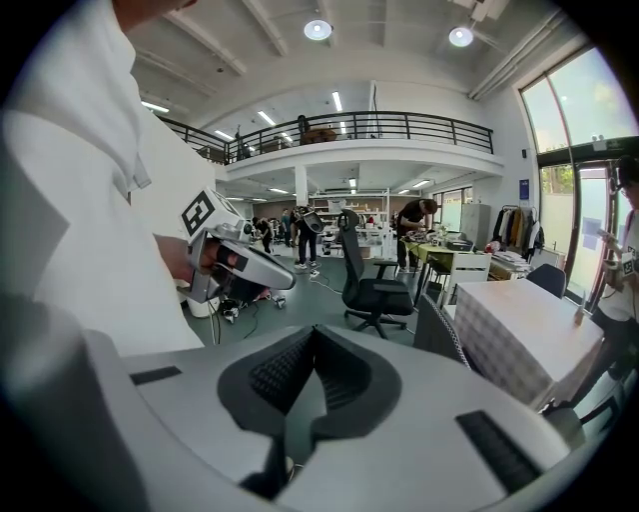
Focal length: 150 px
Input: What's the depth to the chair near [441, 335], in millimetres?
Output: 345 mm
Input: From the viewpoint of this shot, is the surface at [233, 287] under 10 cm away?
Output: no
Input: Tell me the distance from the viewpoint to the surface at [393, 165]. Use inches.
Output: 138.8 in
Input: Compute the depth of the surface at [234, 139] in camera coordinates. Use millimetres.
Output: 4238 mm
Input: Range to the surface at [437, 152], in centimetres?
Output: 259.4 cm
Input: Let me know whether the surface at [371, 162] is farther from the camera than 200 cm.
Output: yes
